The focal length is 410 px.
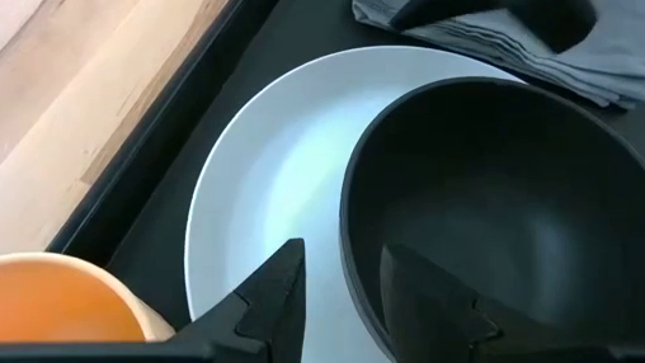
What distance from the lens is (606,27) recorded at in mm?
310

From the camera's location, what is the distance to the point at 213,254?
0.677 feet

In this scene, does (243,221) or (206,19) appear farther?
(206,19)

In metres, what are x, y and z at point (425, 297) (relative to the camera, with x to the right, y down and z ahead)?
(0.019, 0.021, 0.075)

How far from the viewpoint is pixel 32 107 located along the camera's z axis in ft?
0.803

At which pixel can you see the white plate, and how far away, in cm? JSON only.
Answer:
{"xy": [267, 194], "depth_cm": 23.3}

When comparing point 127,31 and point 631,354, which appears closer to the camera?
point 631,354

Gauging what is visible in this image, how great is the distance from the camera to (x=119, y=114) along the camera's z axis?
25.2 centimetres

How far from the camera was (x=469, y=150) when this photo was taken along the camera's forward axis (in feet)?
0.708

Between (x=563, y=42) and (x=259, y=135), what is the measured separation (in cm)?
16.7

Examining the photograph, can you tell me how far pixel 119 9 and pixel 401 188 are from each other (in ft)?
0.778

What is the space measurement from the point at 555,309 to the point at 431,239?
0.066m

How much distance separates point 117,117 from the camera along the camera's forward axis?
0.822 ft

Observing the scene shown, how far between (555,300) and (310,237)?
0.125m

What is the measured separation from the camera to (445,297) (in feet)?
0.238

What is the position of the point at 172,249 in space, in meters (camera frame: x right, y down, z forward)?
(-0.081, 0.037, 0.218)

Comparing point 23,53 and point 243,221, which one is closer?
point 243,221

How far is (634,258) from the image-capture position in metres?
0.189
